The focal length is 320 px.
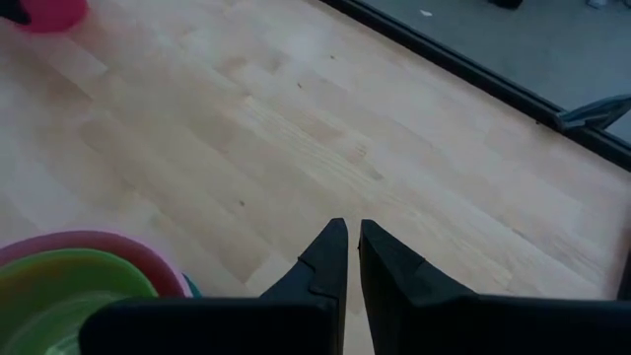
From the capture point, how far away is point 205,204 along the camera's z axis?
0.336m

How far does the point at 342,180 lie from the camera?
0.360 meters

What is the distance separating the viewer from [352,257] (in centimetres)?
32.0

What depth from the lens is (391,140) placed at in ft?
1.278

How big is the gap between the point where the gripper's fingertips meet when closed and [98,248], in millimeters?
191

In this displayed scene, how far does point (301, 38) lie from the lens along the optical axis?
462 millimetres

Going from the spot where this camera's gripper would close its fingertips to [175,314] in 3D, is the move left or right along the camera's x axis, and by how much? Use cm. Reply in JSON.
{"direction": "left", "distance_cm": 2.6}

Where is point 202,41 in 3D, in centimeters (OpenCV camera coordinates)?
(-16.3, -19.2, 45.0)

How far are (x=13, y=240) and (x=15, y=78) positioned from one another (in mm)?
227

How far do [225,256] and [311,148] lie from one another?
0.501ft

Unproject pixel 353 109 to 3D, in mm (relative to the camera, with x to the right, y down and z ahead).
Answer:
(45, -87, 408)

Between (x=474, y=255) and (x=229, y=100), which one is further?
(x=229, y=100)

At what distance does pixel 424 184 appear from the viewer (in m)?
0.365

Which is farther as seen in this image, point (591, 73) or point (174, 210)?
point (591, 73)

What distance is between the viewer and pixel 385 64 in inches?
17.66

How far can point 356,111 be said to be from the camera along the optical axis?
0.406 metres

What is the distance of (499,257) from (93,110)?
0.491m

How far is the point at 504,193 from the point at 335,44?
29.8 centimetres

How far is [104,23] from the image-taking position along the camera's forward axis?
0.459 meters

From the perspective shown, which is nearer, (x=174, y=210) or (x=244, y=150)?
(x=174, y=210)

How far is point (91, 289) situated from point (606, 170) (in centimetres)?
55.1

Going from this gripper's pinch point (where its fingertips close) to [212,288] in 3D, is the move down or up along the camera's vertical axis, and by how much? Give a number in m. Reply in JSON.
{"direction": "down", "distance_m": 0.084}

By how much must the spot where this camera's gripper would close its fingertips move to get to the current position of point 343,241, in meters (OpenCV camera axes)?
(-0.004, -0.001, -0.022)

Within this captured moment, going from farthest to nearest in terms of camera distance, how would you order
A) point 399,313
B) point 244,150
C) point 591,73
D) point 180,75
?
point 591,73, point 180,75, point 244,150, point 399,313

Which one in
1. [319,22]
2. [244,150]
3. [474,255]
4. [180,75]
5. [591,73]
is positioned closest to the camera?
[474,255]

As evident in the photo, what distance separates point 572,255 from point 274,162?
33.6 cm

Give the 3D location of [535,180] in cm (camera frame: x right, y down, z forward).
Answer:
(25.8, 0.3, 37.7)
